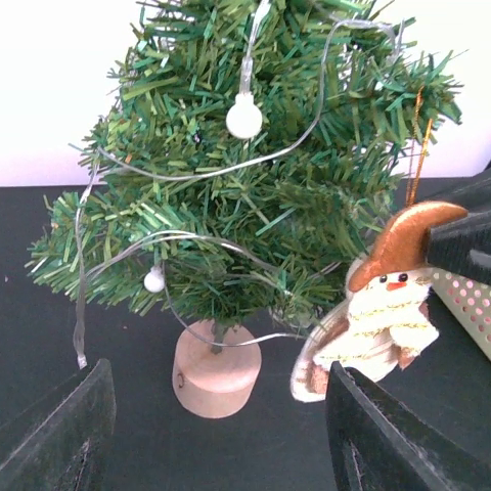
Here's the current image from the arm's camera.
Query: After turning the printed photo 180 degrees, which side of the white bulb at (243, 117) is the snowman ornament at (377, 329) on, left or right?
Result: Left
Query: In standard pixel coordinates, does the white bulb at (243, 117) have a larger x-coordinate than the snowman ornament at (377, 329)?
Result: No
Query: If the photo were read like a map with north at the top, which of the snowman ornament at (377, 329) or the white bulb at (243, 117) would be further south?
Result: The snowman ornament
